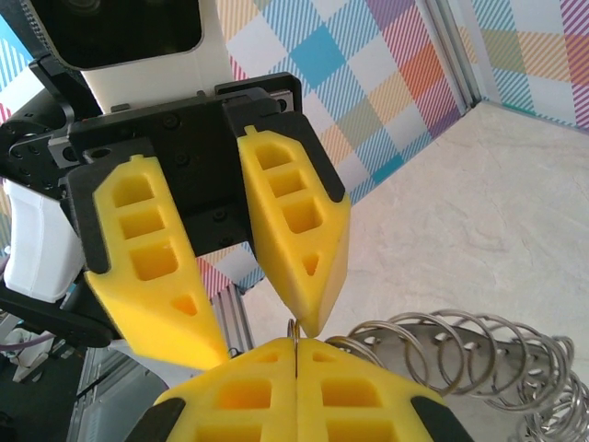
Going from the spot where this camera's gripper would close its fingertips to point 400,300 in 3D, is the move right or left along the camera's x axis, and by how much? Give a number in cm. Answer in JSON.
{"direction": "right", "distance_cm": 18.5}

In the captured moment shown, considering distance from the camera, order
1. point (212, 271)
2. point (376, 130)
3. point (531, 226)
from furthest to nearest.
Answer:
point (212, 271), point (376, 130), point (531, 226)

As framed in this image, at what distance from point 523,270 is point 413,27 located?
0.521m

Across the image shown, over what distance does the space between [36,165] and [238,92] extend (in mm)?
158

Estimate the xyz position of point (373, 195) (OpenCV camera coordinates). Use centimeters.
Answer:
(18.6, -6.0, 81.2)

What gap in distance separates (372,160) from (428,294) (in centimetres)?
38.5

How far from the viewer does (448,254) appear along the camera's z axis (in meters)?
0.609

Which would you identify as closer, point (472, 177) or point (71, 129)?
point (71, 129)

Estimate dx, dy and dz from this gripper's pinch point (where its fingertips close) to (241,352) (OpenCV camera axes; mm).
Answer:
(-102, 235, 657)

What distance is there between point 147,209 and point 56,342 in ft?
4.817

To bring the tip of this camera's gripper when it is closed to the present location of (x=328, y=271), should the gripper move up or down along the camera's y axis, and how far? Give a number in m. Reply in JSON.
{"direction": "up", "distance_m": 0.022}

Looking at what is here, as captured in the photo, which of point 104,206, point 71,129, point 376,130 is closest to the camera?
point 104,206

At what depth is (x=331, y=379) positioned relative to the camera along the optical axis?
2.80 inches

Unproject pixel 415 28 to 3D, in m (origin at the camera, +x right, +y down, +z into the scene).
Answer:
(0.257, -0.398, 0.735)

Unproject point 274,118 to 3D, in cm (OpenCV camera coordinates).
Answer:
(-0.5, -3.7, 12.8)

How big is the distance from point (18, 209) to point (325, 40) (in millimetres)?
607

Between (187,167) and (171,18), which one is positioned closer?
(171,18)

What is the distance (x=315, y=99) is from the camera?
2.455ft

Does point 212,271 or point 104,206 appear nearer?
point 104,206

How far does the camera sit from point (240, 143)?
0.392 feet

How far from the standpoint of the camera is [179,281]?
0.092 metres

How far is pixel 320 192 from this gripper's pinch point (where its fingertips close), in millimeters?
49

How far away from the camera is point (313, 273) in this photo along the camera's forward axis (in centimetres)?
10.1

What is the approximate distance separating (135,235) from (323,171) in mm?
60

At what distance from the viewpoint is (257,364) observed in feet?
0.252

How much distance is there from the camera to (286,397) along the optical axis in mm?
64

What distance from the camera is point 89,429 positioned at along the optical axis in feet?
2.940
